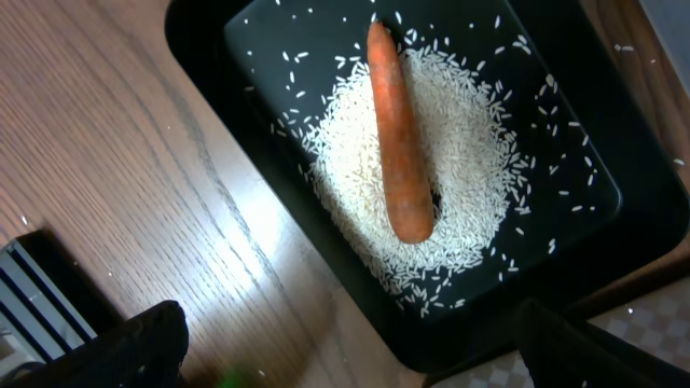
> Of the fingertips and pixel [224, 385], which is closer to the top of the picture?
The fingertips are nearer the top of the picture than pixel [224, 385].
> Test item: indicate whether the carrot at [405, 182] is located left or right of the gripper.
The answer is right.
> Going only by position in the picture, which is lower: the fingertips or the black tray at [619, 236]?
In the picture, the fingertips appear lower than the black tray at [619, 236].
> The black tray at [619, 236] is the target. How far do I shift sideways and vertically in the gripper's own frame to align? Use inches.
Move the gripper 6.8 in right and 1.9 in down.
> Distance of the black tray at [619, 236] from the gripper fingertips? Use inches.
Around 8.4 in, I'd say.
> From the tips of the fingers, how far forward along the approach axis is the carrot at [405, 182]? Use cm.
The carrot at [405, 182]: 11.8 cm.
